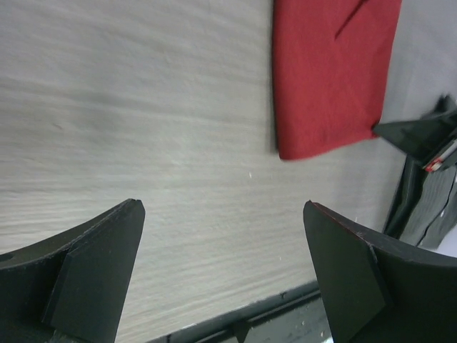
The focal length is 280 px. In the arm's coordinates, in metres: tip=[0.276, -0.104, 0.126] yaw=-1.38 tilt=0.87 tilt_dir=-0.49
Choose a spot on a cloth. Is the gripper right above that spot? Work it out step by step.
Cloth: at (332, 44)
Going straight down, the gripper lands at: (144, 170)
Gap right in the image ≈ 0.235 m
Gap up in the image ≈ 0.124 m
Image right, in the arm's axes = (cos(yaw), sin(yaw)) = (cos(-1.38), sin(-1.38)) = (0.190, -0.982)
Image up, in the arm's axes = (-sin(yaw), cos(yaw)) = (0.982, 0.190)
Move = gap right × image right + gap up × image up = 0.235 × (0.190, -0.982) + 0.124 × (0.982, 0.190) = (0.166, -0.207) m
Target = tip + move = (0.276, -0.104) + (0.166, -0.207) = (0.442, -0.311) m
Length of the move = √(0.166² + (-0.207)²) = 0.265 m
Lined up (within 0.02 m)? 0.265 ≥ 0.02, so no
